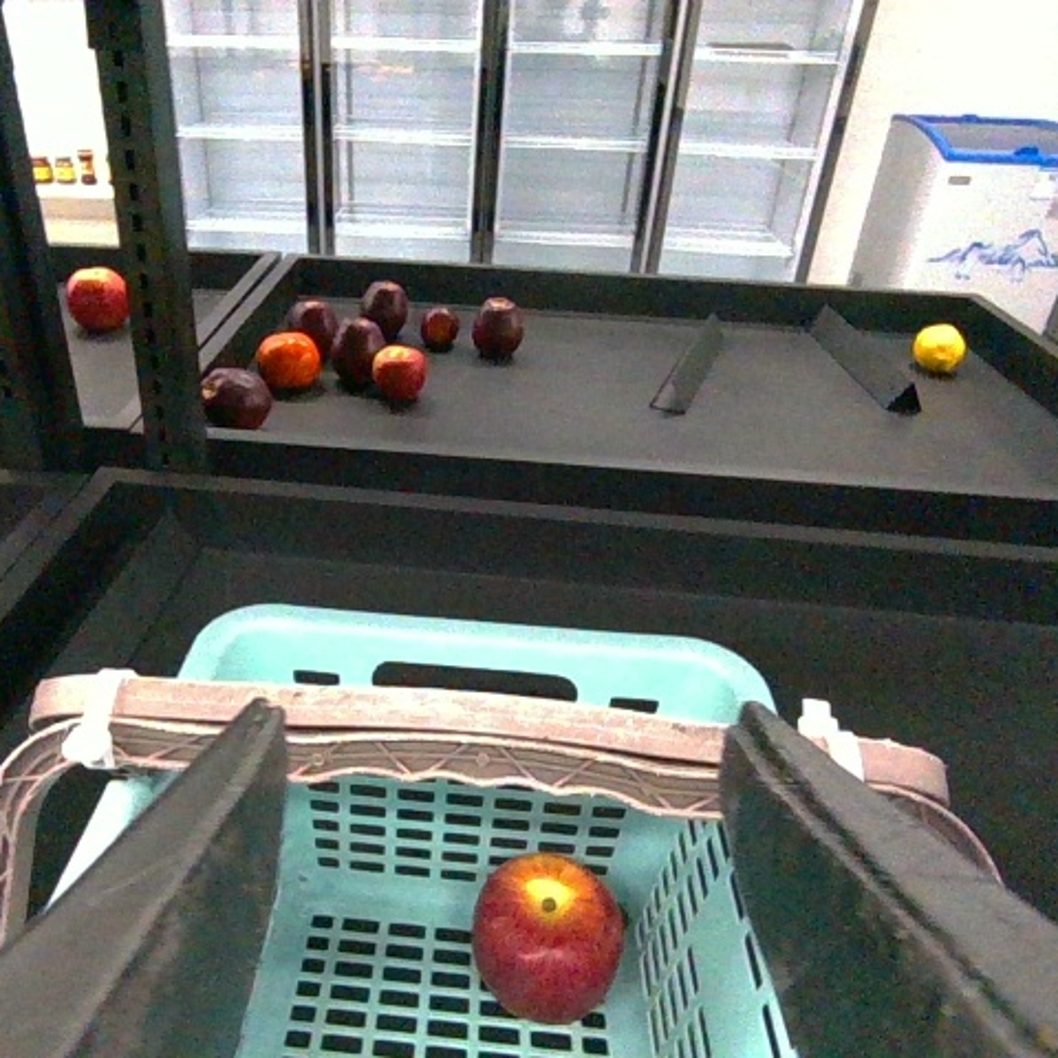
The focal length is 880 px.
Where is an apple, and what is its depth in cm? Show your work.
Pixel: (547, 935)
Opposite edges: (475, 920), (620, 956)
Size in the image = √((620 - 475)² + (956 - 920)²) = 149 px
True size ≈ 7.6 cm
Depth = focal length × true size / size in the image = 880 × 7.6 / 149 = 44.9 cm
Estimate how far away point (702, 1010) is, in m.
0.396
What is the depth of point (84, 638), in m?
0.696
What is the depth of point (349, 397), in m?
1.232
